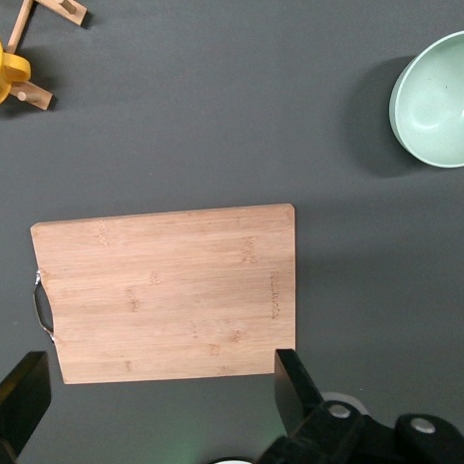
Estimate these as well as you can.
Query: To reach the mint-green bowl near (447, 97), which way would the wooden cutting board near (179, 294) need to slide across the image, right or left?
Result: right
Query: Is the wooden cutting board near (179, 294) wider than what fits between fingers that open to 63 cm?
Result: no
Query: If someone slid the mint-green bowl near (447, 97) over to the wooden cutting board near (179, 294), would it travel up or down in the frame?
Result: down
